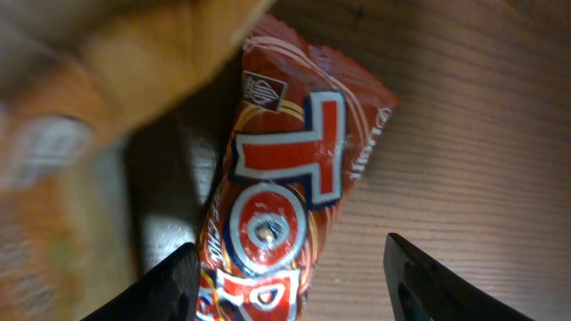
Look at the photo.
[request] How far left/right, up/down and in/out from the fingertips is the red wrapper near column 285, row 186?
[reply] right: 0.1 centimeters, then up: 2.7 centimeters, then forward: 0.5 centimeters
